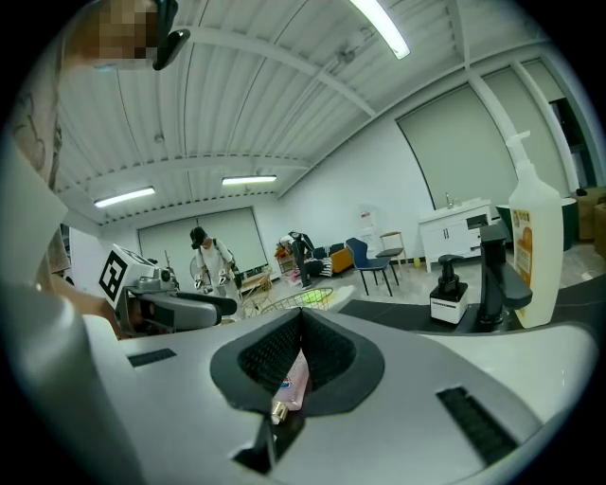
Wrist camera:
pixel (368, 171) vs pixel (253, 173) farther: pixel (253, 173)
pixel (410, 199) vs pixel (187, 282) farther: pixel (187, 282)
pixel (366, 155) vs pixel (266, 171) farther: pixel (266, 171)
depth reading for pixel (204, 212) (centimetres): 360
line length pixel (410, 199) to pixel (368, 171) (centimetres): 97
